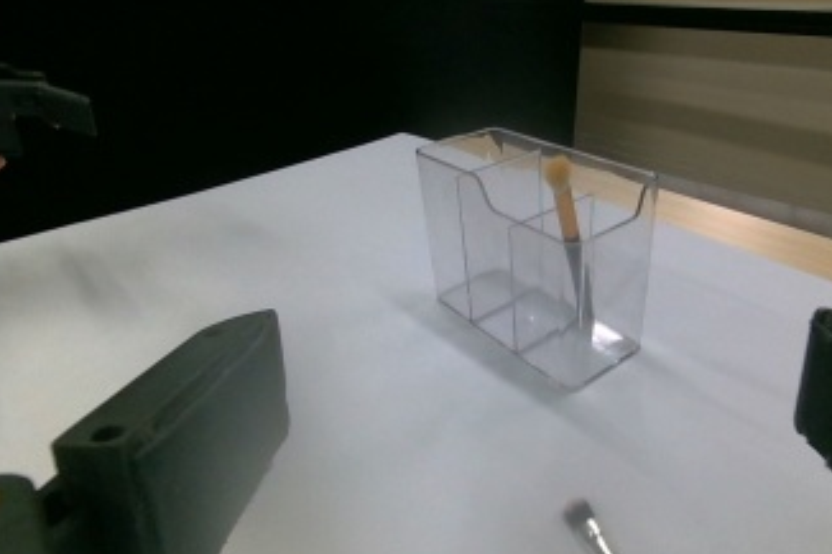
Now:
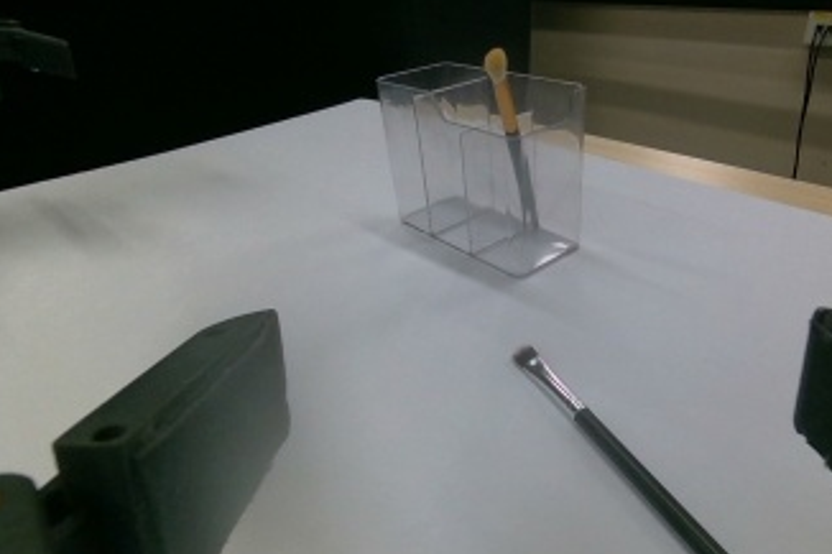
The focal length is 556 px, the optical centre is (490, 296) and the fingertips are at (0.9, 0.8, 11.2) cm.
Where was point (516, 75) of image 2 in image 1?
[573, 151]
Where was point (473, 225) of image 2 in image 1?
[518, 311]
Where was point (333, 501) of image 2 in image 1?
out of view
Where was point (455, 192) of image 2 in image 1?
[498, 264]
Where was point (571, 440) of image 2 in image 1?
out of view
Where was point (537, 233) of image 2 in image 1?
[592, 328]
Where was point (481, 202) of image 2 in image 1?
[527, 280]
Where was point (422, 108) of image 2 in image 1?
[466, 188]
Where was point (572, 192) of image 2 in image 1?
[637, 280]
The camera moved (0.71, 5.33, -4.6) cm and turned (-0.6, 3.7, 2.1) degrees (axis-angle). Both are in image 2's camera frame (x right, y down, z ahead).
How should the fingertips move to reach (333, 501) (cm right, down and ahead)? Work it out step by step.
Match in image 1: out of view, so can't triangulate
Estimated depth ≈ 20.4 cm
Right of the camera = (x - centre x) * depth / focal length = (333 - 490) * 20.4 / 556 = -5.8 cm
Down from the camera = (y - centre y) * depth / focal length = (501 - 296) * 20.4 / 556 = 7.5 cm
From the fingertips = (right, down, depth) - fingertips = (-5.8, 7.5, 20.4) - (0.9, 0.8, 11.2) = (-6.7, 6.7, 9.2) cm
Between the fingers? no
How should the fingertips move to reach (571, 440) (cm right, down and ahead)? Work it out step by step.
Match in image 1: out of view, so can't triangulate
Estimated depth ≈ 22.1 cm
Right of the camera = (x - centre x) * depth / focal length = (571 - 490) * 22.1 / 556 = 3.2 cm
Down from the camera = (y - centre y) * depth / focal length = (440 - 296) * 22.1 / 556 = 5.7 cm
From the fingertips = (right, down, depth) - fingertips = (3.2, 5.7, 22.1) - (0.9, 0.8, 11.2) = (2.3, 4.9, 10.9) cm
Between the fingers? no
